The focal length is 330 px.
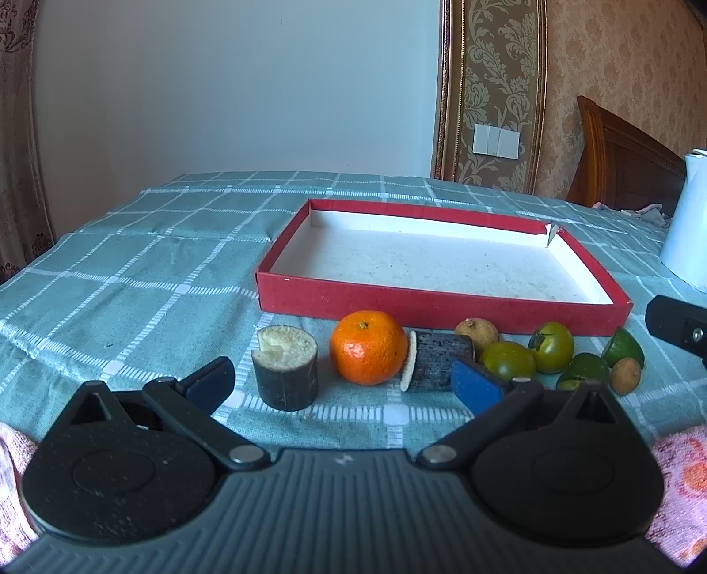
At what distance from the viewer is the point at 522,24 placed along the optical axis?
26.62 inches

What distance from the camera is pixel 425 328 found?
0.228 metres

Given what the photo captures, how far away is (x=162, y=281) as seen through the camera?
0.275 m

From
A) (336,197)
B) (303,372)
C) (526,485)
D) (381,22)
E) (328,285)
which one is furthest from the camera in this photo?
(381,22)

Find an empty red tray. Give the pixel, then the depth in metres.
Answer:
(442,306), 0.215 metres

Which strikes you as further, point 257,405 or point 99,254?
point 99,254

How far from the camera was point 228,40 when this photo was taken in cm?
67.2

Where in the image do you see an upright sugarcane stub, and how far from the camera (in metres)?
(285, 372), 0.150 metres

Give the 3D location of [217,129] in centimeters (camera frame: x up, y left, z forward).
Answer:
(41.0, 34.5, 78.8)

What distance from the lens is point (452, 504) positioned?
45 millimetres

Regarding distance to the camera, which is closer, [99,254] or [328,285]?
[328,285]

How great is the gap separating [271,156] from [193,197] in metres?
0.392

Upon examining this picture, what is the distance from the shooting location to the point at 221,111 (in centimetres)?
76.6

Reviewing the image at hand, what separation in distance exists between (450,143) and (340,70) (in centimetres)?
36.4

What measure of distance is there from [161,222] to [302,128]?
55.0 centimetres

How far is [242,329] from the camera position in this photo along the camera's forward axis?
223 mm

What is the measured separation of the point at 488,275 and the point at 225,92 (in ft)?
2.653

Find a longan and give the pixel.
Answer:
(474, 330)

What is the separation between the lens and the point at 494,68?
29.26 inches

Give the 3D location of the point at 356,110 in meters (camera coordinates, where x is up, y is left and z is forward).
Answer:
(0.459, -0.035, 0.812)
